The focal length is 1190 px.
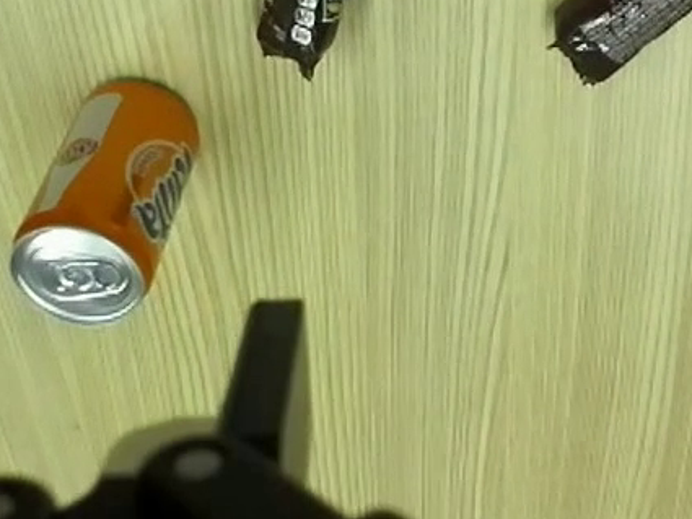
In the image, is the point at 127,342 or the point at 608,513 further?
the point at 608,513

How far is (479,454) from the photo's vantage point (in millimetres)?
688

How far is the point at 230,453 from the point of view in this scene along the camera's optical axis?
0.376 feet

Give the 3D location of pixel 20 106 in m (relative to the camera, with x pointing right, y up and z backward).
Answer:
(-0.151, 0.072, -0.558)

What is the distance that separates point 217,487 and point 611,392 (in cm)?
55.6

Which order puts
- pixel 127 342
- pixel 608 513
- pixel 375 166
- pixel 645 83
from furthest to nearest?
pixel 608 513 > pixel 127 342 > pixel 375 166 > pixel 645 83

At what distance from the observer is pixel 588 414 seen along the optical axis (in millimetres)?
654

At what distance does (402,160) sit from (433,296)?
8.9 cm

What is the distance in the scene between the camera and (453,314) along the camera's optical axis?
2.017ft

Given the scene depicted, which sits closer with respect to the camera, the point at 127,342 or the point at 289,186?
the point at 289,186

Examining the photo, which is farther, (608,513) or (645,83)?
(608,513)

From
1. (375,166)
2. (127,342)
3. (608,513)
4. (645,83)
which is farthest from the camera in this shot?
(608,513)

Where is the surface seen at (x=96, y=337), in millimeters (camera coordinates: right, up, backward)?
(-135, -42, -659)

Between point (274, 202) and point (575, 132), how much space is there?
15.0 cm

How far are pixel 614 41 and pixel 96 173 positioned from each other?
21.6 cm

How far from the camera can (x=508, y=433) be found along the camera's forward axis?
67.2 cm

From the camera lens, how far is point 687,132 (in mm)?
524

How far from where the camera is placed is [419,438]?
683 millimetres

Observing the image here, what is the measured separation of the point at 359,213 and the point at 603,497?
250mm

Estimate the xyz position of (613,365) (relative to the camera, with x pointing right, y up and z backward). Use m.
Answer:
(0.142, -0.056, -0.627)

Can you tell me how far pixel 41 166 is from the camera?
22.88 inches

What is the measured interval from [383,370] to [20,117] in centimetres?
23.1

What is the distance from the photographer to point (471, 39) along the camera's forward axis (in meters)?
0.51
